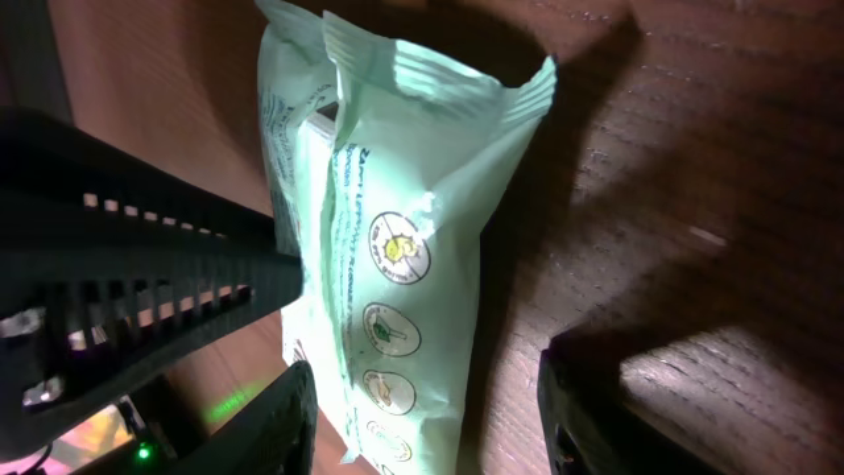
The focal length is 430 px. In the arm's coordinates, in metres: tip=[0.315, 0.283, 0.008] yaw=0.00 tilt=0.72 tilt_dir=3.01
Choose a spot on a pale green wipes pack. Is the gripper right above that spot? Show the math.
Pale green wipes pack: pixel (402, 170)
Where the gripper would land: (454, 364)
Gap right in the picture ≈ -0.009 m
Gap up in the picture ≈ 0.048 m
Picture right, in the arm's axes = (cos(yaw), sin(yaw)) = (cos(0.00), sin(0.00)) = (1.000, 0.000)
Picture up, in the arm's axes = (-sin(yaw), cos(yaw)) = (0.000, 1.000)
Move = gap right * picture right + gap up * picture up = -0.009 * (1.000, 0.000) + 0.048 * (0.000, 1.000) = (-0.009, 0.048) m
Goal = tip + move = (0.315, 0.283) + (-0.009, 0.048) = (0.306, 0.331) m
Distance to move = sqrt((-0.009)^2 + 0.048^2) = 0.049 m
Lined up (within 0.02 m)? 0.049 >= 0.02, so no
